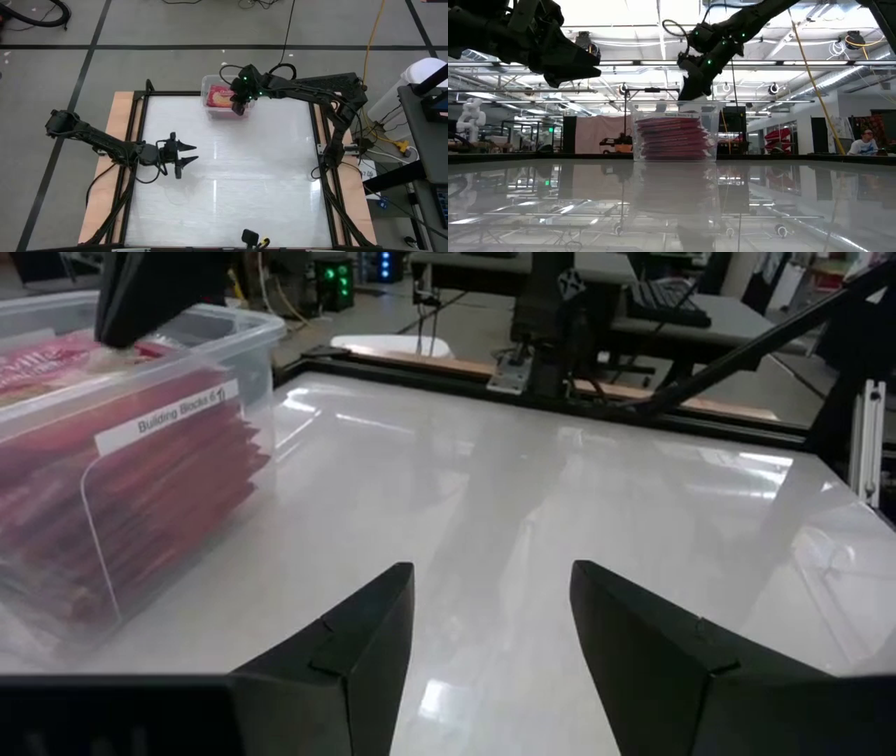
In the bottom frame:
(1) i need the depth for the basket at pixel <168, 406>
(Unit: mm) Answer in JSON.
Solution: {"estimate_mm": 267}
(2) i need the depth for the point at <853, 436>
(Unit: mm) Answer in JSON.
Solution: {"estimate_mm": 536}
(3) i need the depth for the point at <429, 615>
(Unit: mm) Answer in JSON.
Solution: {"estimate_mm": 317}
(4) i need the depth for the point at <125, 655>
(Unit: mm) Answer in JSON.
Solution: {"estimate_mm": 270}
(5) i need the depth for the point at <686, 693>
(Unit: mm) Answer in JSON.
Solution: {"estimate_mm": 62}
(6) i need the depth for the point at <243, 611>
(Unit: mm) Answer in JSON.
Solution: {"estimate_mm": 306}
